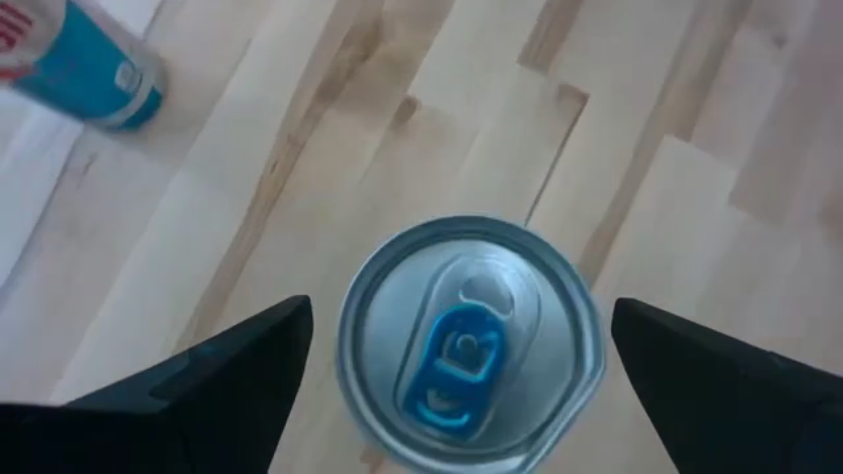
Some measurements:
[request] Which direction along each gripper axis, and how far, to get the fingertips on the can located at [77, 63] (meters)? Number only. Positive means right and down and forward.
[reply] (-0.154, -0.065, 0.091)
